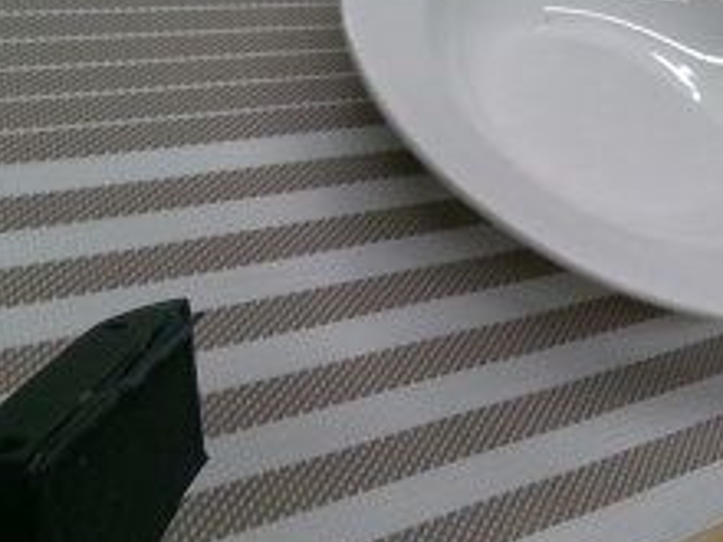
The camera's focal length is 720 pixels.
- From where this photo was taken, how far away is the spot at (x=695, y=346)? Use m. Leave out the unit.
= 0.207
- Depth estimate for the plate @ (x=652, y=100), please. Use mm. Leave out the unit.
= 263
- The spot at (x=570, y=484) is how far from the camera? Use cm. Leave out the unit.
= 17.4
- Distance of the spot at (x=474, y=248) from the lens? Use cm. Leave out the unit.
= 21.4
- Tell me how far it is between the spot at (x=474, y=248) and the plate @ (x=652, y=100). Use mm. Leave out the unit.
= 108
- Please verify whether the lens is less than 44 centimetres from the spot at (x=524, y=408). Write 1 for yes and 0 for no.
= 1
